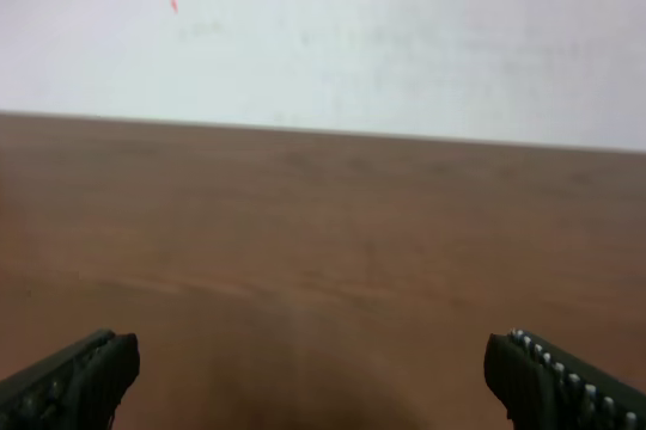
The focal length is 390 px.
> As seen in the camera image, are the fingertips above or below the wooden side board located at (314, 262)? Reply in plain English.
In the camera image, the fingertips are below the wooden side board located at (314, 262).
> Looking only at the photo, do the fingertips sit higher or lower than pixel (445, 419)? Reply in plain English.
The fingertips are higher in the photo.
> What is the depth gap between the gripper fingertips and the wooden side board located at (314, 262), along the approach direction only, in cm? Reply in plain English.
About 23.5 cm, forward only.
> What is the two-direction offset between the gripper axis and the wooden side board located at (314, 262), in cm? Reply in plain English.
Shift 0.1 cm to the left and 12.6 cm down.
